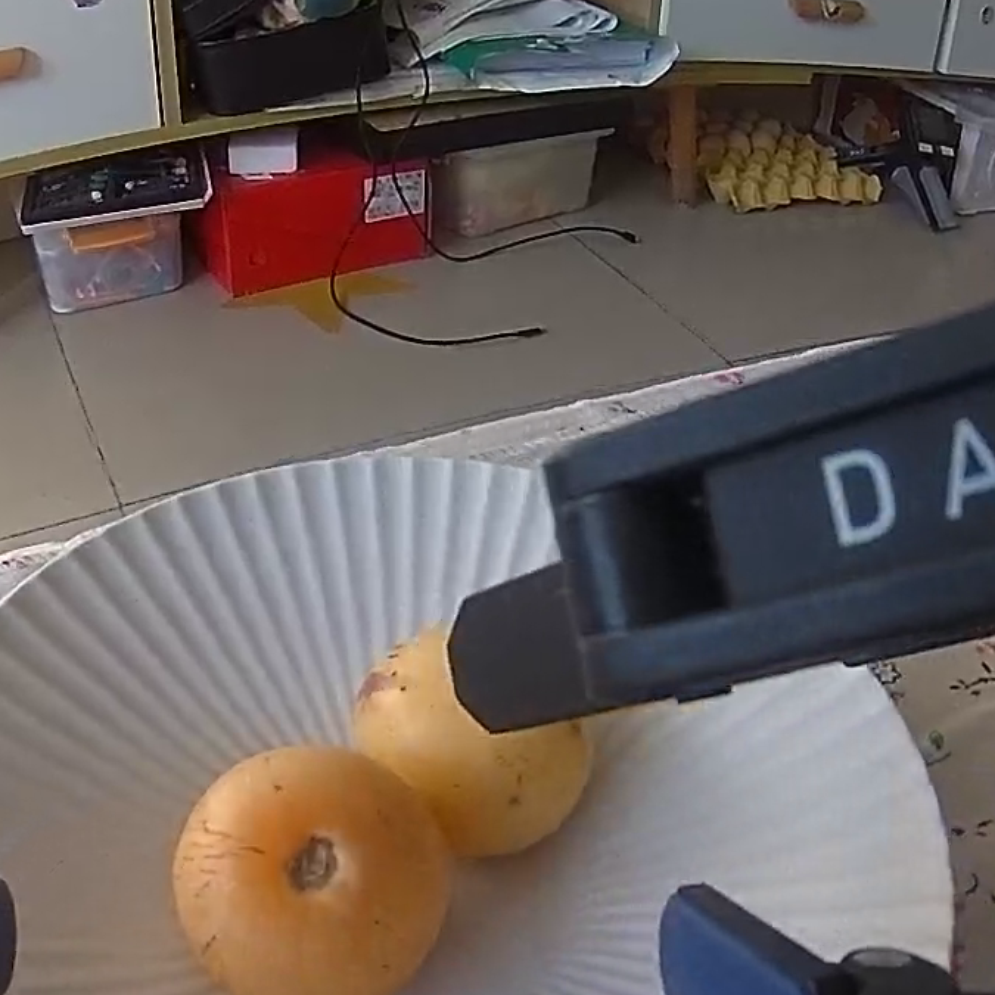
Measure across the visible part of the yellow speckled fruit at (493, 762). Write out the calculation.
Real span ≈ 5.0 cm
Endpoints: (389, 652), (557, 830)
Apparent span = √((557 − 389)² + (830 − 652)²) = 245 px
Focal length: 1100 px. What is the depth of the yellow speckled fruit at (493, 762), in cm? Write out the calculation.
Depth = focal length × real span ÷ apparent span = 1100 × 5.0 ÷ 245 = 22.4 cm
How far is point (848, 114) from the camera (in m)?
1.371
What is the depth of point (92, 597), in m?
0.249
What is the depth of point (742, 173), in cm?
124.1
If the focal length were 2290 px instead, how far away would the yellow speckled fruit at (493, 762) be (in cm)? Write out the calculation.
Depth = focal length × real span ÷ apparent span = 2290 × 5.0 ÷ 245 = 46.7 cm
